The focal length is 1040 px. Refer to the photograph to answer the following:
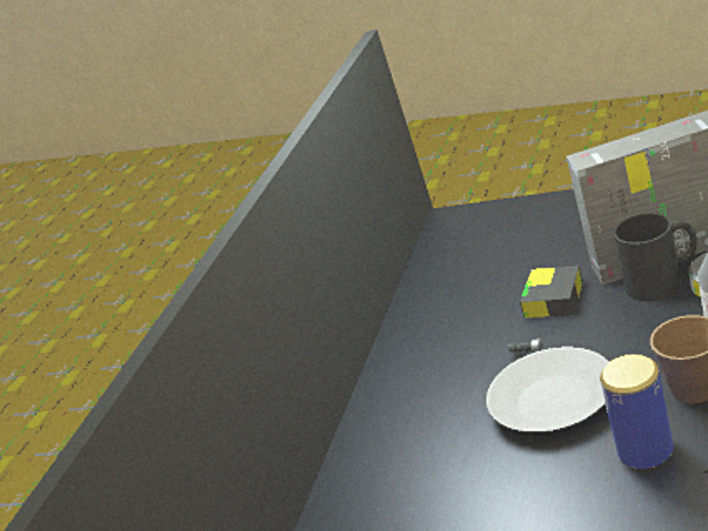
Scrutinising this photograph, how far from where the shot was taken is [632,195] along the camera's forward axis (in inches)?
56.78

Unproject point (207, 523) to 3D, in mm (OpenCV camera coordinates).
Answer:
(-150, 268, 1103)

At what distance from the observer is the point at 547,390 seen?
1.33 m

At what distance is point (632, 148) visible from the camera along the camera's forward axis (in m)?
1.42

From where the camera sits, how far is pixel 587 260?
1579 millimetres

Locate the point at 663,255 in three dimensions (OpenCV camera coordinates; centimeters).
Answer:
(42.5, -1.5, 140.0)

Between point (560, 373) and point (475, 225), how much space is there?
488 millimetres

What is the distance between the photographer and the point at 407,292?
1.67 metres

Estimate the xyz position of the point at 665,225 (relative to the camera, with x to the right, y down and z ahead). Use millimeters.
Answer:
(437, -58, 1433)

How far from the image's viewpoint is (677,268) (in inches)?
56.22

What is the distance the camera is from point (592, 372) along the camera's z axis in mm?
1323

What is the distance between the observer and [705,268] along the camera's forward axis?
1.25 meters

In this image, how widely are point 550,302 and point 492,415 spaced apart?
244 millimetres

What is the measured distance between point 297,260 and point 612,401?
0.46m

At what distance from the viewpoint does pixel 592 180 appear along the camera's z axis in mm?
1426
